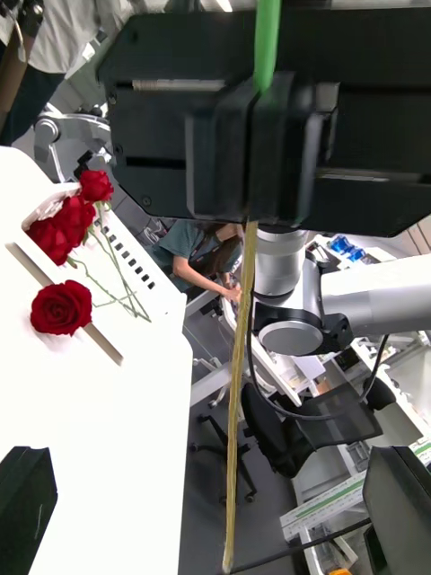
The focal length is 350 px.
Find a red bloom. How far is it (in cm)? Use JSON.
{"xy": [69, 306], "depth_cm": 53.6}
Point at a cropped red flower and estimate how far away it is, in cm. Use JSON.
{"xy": [47, 236], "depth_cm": 63.0}
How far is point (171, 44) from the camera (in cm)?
10.8
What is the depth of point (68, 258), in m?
0.73
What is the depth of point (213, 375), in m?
1.72
